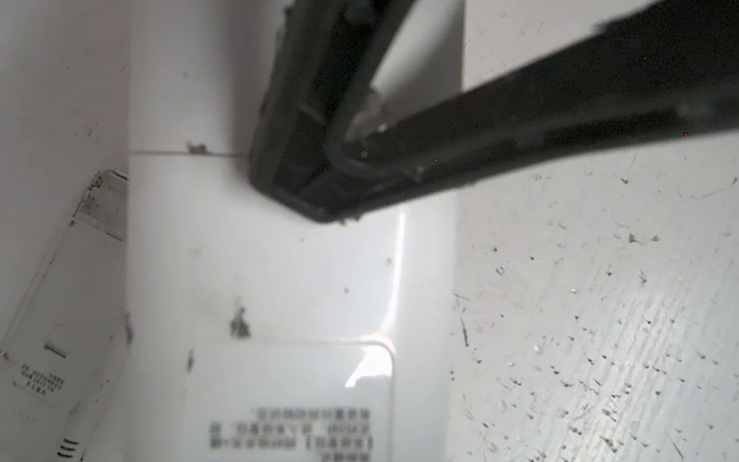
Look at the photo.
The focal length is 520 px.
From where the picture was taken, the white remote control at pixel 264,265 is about 8 cm away.
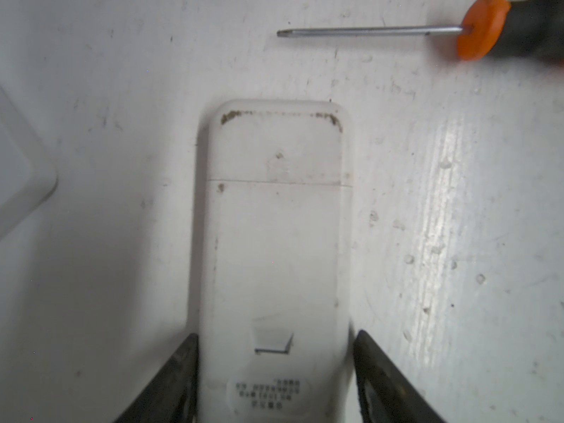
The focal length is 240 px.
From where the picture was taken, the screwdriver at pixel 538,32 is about 8 cm away.
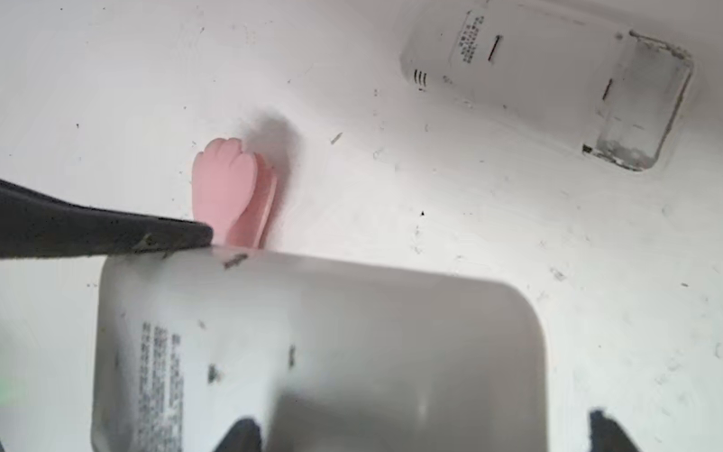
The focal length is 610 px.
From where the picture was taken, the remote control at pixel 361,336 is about 9 cm away.
